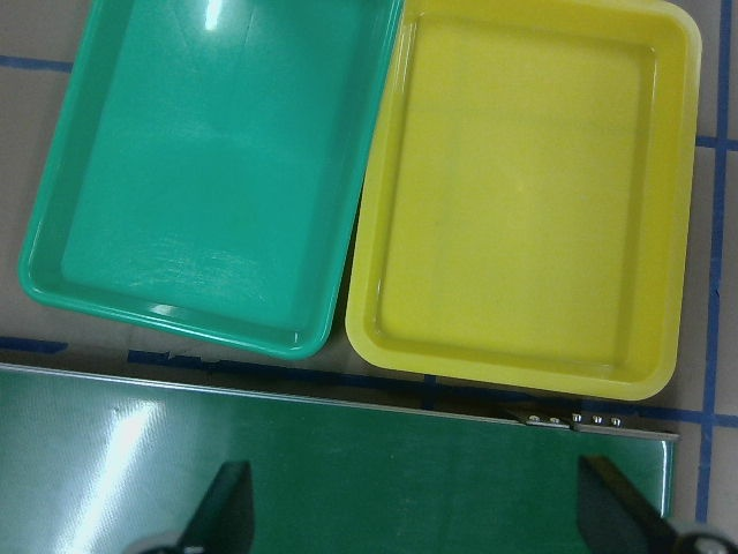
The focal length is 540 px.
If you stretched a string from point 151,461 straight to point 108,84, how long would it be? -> 30.8 centimetres
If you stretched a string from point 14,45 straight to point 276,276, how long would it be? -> 30.2 centimetres
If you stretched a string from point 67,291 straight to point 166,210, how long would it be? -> 9.9 centimetres
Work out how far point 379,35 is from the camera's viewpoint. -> 44.0 centimetres
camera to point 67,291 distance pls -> 42.4 centimetres
